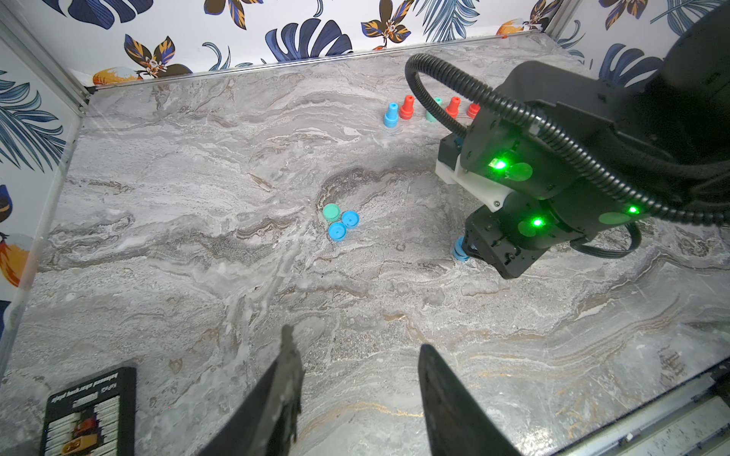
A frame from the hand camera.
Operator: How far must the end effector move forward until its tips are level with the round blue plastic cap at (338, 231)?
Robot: About 0.259 m along the axis.
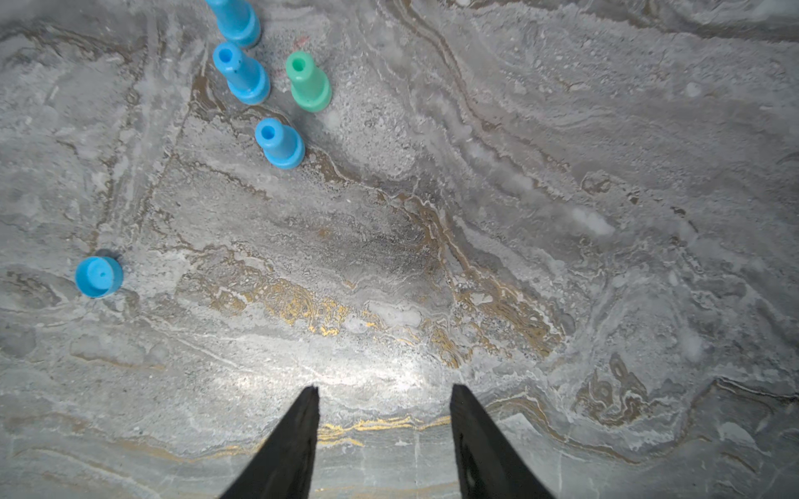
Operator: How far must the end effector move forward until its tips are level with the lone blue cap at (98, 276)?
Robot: About 0.102 m along the axis.
